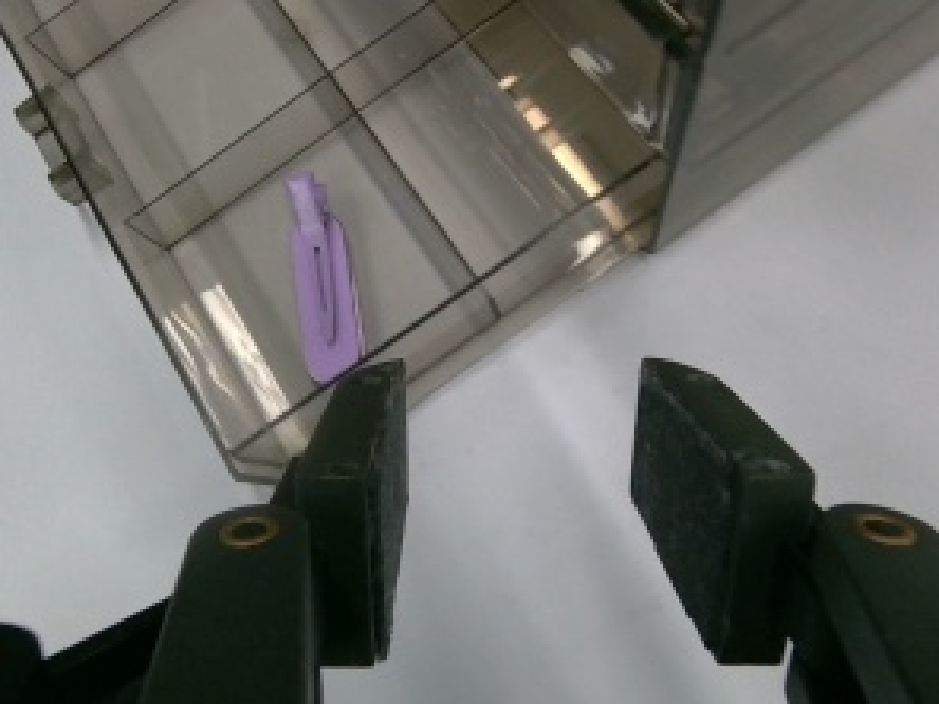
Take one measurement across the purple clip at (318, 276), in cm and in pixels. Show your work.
Physical size ≈ 1.4 cm
Endpoints: (297, 279), (351, 273)
Size in the image = sqrt((351 - 297)^2 + (279 - 273)^2) = 54 px
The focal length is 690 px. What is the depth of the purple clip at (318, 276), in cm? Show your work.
Distance = focal length * physical size / size in the image = 690 * 1.4 / 54 = 17.9 cm
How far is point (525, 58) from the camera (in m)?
0.182
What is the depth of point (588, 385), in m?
0.161
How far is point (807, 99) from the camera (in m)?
0.137
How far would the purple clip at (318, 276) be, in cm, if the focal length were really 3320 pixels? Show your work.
Distance = focal length * physical size / size in the image = 3320 * 1.4 / 54 = 86.1 cm
